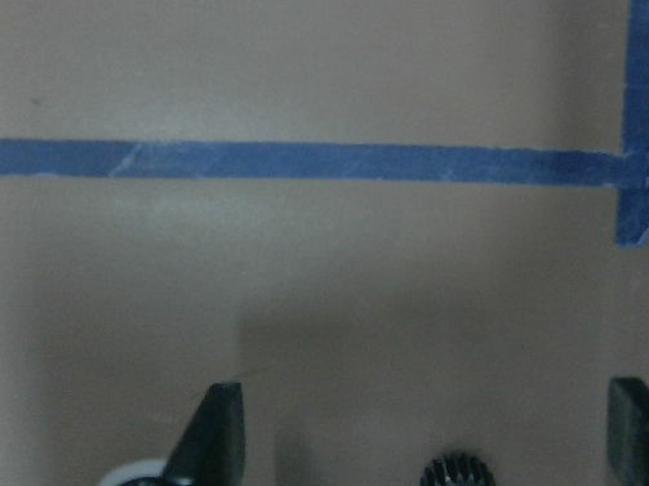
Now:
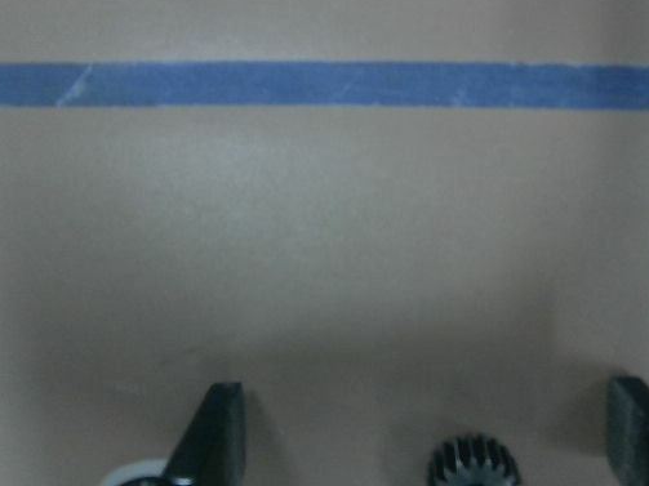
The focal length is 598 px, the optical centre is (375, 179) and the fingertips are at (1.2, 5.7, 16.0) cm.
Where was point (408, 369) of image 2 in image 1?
[403, 397]
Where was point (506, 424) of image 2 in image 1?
[485, 443]
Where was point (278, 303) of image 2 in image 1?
[292, 344]
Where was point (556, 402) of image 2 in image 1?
[527, 425]
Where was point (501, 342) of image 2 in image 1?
[480, 374]
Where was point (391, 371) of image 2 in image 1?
[389, 399]
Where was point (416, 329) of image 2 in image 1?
[409, 363]
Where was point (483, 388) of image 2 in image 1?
[466, 413]
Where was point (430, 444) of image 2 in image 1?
[422, 462]
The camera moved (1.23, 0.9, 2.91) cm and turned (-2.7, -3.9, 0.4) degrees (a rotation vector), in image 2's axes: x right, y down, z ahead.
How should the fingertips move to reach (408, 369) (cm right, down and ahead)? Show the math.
Same point in image 1: (403, 397)
Lens distortion: small
With the camera's turn undone = (403, 397) rotated by (2.7, 3.9, -0.4) degrees = (445, 366)
Disparity in x = 445 − 408 = 37 px
Pixels from centre = 445 − 375 = 70 px
Depth = (focal length × move right − pixels from centre × move ahead) / disparity = (598 × 1.23 − 70 × 2.91) / 37 = (735.54 − 203.7) / 37 = 531.84 / 37 = 14.4 cm
Right of the camera = (x − centre x) × depth / focal length = (408 − 375) × 14.4 / 598 = 0.8 cm
Down from the camera = (y − centre y) × depth / focal length = (369 − 179) × 14.4 / 598 = 4.6 cm
Offset = (right, down, depth) − fingertips = (0.8, 4.6, 14.4) − (1.2, 5.7, 16.0) = (-0.4, -1.1, -1.6) cm
Between the fingers? maybe
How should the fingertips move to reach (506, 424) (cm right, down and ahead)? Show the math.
Same point in image 1: (485, 443)
Lens distortion: small
With the camera's turn undone = (485, 443) rotated by (2.7, 3.9, -0.4) degrees = (527, 413)
Disparity in x = 527 − 506 = 21 px
Pixels from centre = 527 − 375 = 152 px
Depth = (focal length × move right − pixels from centre × move ahead) / disparity = (598 × 1.23 − 152 × 2.91) / 21 = (735.54 − 442.32) / 21 = 293.22 / 21 = 14.0 cm
Right of the camera = (x − centre x) × depth / focal length = (506 − 375) × 14.0 / 598 = 3.1 cm
Down from the camera = (y − centre y) × depth / focal length = (424 − 179) × 14.0 / 598 = 5.7 cm
Offset = (right, down, depth) − fingertips = (3.1, 5.7, 14.0) − (1.2, 5.7, 16.0) = (1.9, 0.0, -2.0) cm
Between the fingers? yes
